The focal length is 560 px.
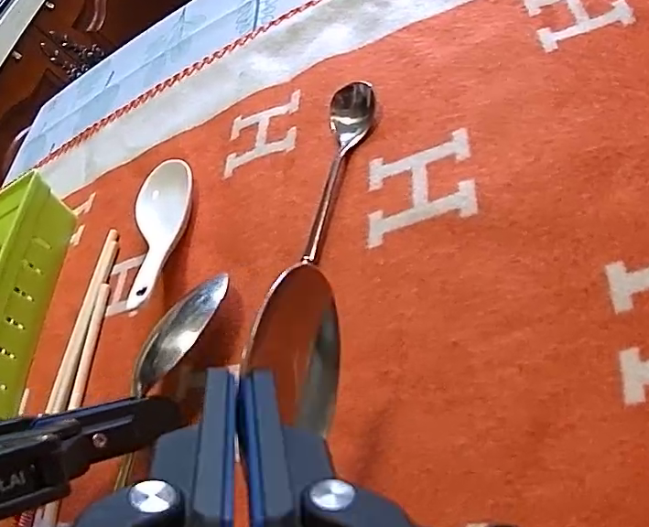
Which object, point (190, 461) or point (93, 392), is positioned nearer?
point (190, 461)

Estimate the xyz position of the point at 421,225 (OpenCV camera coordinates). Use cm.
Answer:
(3.7, -1.4, 20.9)

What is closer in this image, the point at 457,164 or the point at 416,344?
the point at 416,344

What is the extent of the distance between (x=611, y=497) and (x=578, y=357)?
4.3cm

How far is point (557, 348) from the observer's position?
158 mm

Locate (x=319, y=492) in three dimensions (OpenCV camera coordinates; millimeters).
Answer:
(0, 35, 82)

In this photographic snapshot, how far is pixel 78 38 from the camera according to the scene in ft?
2.551

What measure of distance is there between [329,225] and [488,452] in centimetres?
11.7

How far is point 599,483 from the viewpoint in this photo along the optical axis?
131mm

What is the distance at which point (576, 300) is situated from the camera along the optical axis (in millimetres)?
161

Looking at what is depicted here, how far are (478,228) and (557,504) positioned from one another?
98mm

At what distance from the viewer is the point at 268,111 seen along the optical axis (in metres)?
0.301

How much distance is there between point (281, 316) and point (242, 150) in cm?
17.2

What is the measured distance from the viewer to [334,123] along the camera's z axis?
0.260m

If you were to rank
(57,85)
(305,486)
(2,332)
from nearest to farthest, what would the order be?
1. (305,486)
2. (2,332)
3. (57,85)

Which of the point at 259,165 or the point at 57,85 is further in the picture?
the point at 57,85

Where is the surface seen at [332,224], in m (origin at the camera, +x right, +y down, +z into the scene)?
(0.004, -0.016, 0.234)

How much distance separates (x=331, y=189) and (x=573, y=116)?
0.106 m

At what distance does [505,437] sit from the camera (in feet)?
0.501

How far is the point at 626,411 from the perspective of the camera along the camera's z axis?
0.136 metres

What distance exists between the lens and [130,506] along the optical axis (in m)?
0.075

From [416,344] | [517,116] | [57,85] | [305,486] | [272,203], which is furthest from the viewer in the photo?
[57,85]
